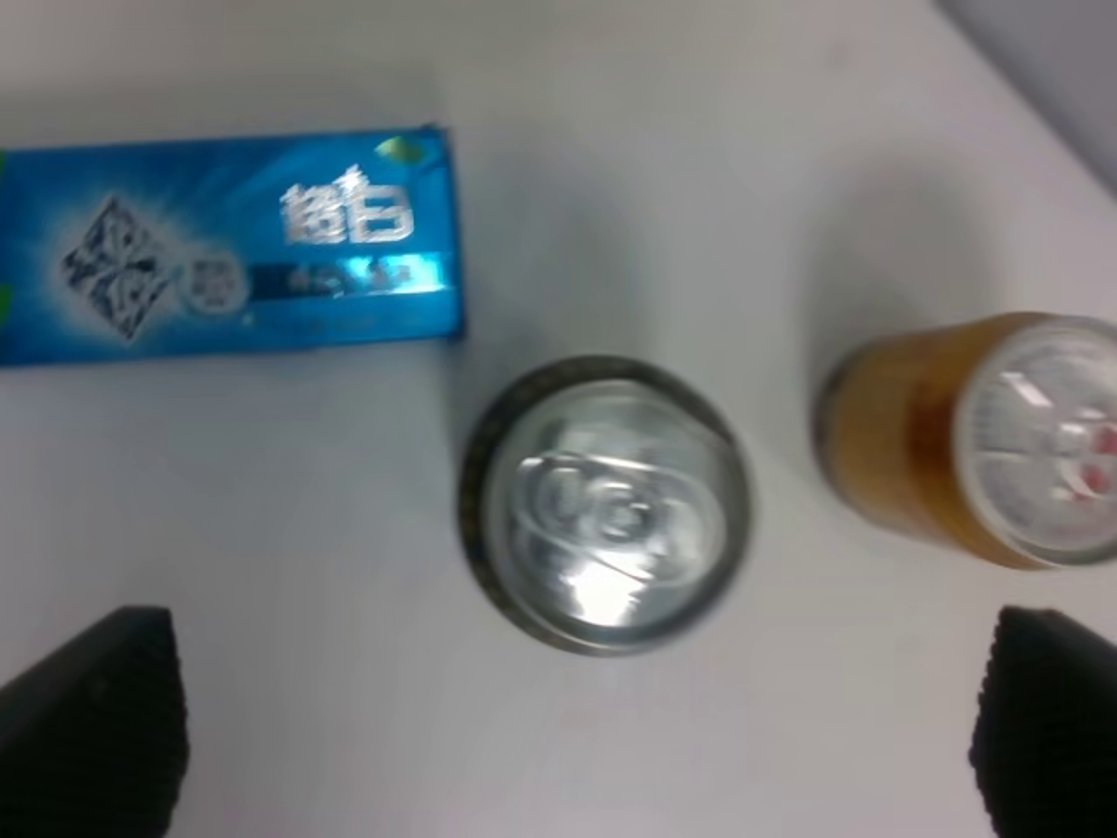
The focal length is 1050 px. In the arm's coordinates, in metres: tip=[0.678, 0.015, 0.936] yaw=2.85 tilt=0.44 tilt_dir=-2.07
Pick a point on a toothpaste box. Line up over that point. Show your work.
Toothpaste box: pixel (229, 245)
Going straight down, the gripper lands at: (532, 592)
Offset right in the image ≈ -0.072 m
Offset up in the image ≈ 0.083 m
Image right, in the arm's axes = (cos(yaw), sin(yaw)) = (cos(2.85), sin(2.85)) = (-0.958, 0.287)
Image up, in the arm's axes = (-sin(yaw), cos(yaw)) = (-0.287, -0.958)
Move = offset right × image right + offset up × image up = -0.072 × (-0.958, 0.287) + 0.083 × (-0.287, -0.958) = (0.045, -0.100) m
New position = tip + move = (0.678, 0.015) + (0.045, -0.100) = (0.723, -0.085) m
Distance to move = √(0.045² + (-0.100)²) = 0.110 m
Lined up before the move (within 0.02 m)? 0.110 ≥ 0.02, so no
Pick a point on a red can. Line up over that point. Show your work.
Red can: pixel (606, 507)
Going straight down, the gripper lands at: (532, 592)
Offset right in the image ≈ 0.015 m
Offset up in the image ≈ 0.018 m
Image right, in the arm's axes = (cos(yaw), sin(yaw)) = (cos(2.85), sin(2.85)) = (-0.958, 0.287)
Image up, in the arm's axes = (-sin(yaw), cos(yaw)) = (-0.287, -0.958)
Move = offset right × image right + offset up × image up = 0.015 × (-0.958, 0.287) + 0.018 × (-0.287, -0.958) = (-0.020, -0.013) m
New position = tip + move = (0.678, 0.015) + (-0.020, -0.013) = (0.658, 0.002) m
Distance to move = √((-0.020)² + (-0.013)²) = 0.024 m
Lined up before the move (within 0.02 m)? 0.024 ≥ 0.02, so no
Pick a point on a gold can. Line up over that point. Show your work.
Gold can: pixel (978, 439)
Going straight down, the gripper lands at: (532, 592)
Offset right in the image ≈ 0.100 m
Offset up in the image ≈ 0.031 m
Image right, in the arm's axes = (cos(yaw), sin(yaw)) = (cos(2.85), sin(2.85)) = (-0.958, 0.287)
Image up, in the arm's axes = (-sin(yaw), cos(yaw)) = (-0.287, -0.958)
Move = offset right × image right + offset up × image up = 0.100 × (-0.958, 0.287) + 0.031 × (-0.287, -0.958) = (-0.105, -0.001) m
New position = tip + move = (0.678, 0.015) + (-0.105, -0.001) = (0.573, 0.014) m
Distance to move = √((-0.105)² + (-0.001)²) = 0.105 m
Lined up before the move (within 0.02 m)? 0.105 ≥ 0.02, so no
